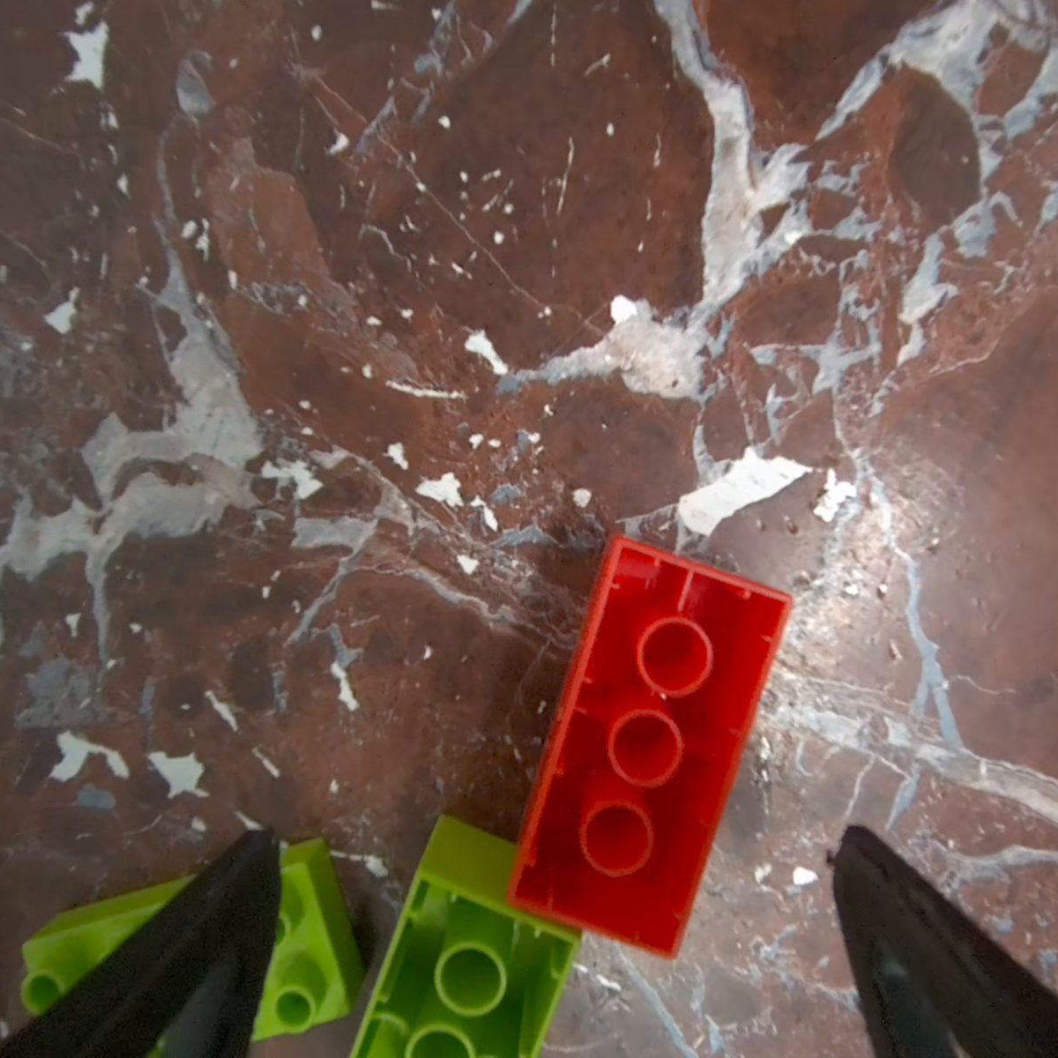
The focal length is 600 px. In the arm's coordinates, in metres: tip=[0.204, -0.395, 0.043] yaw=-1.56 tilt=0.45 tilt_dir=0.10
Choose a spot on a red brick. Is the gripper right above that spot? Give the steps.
Red brick: pixel (650, 742)
Spot straight below the gripper: (554, 823)
Gap right in the image ≈ 0.017 m
Gap up in the image ≈ 0.015 m
Image right, in the arm's axes = (cos(yaw), sin(yaw)) = (cos(-1.56), sin(-1.56)) = (0.011, -1.000)
Image up, in the arm's axes = (-sin(yaw), cos(yaw)) = (1.000, 0.011)
Move = gap right × image right + gap up × image up = 0.017 × (0.011, -1.000) + 0.015 × (1.000, 0.011) = (0.015, -0.017) m
New position = tip + move = (0.204, -0.395) + (0.015, -0.017) = (0.219, -0.412) m
Distance to move = √(0.015² + (-0.017)²) = 0.023 m
Lined up (within 0.02 m)? 0.023 ≥ 0.02, so no
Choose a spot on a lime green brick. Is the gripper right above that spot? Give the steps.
Lime green brick: pixel (465, 954)
Spot straight below the gripper: (554, 823)
Gap right in the image ≈ -0.017 m
Gap up in the image ≈ -0.024 m
Image right, in the arm's axes = (cos(yaw), sin(yaw)) = (cos(-1.56), sin(-1.56)) = (0.011, -1.000)
Image up, in the arm's axes = (-sin(yaw), cos(yaw)) = (1.000, 0.011)
Move = gap right × image right + gap up × image up = -0.017 × (0.011, -1.000) + (-0.024) × (1.000, 0.011) = (-0.024, 0.017) m
New position = tip + move = (0.204, -0.395) + (-0.024, 0.017) = (0.180, -0.378) m
Distance to move = √((-0.024)² + 0.017²) = 0.029 m
Lined up (within 0.02 m)? 0.029 ≥ 0.02, so no
